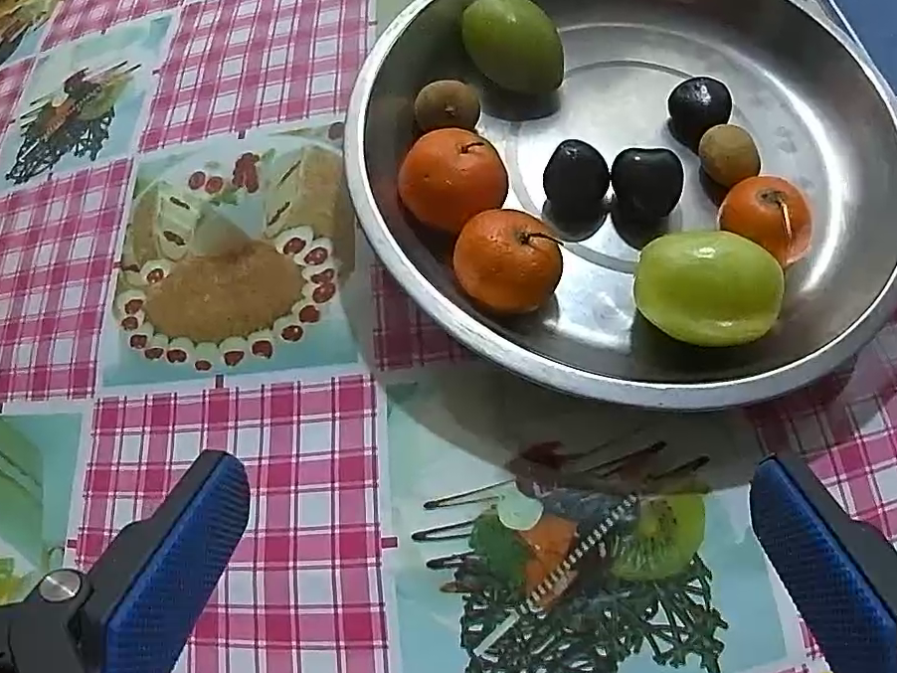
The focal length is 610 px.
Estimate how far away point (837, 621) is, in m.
0.069
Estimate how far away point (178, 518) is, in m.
0.081
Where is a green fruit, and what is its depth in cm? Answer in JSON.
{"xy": [710, 288], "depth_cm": 18.5}
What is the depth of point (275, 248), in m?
0.238
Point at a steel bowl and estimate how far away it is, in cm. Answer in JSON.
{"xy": [644, 20], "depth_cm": 28.3}
